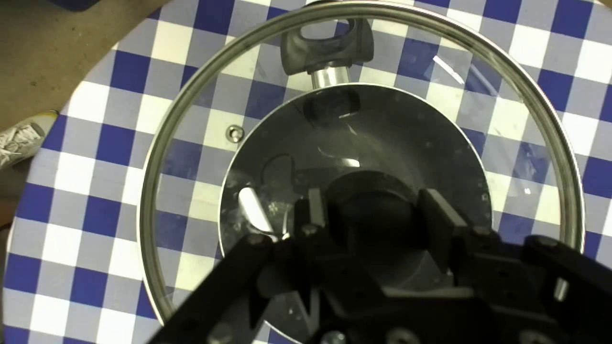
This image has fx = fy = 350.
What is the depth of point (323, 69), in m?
0.22
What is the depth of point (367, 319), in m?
0.08
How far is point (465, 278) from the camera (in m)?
0.11
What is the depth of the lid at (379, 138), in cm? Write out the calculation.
True span ≈ 23.1 cm
Edges: (144, 180), (552, 108)
Span in the image = √((552 − 144)² + (180 − 108)²) = 414 px
Depth = focal length × true span / span in the image = 350 × 23.1 / 414 = 19.5 cm
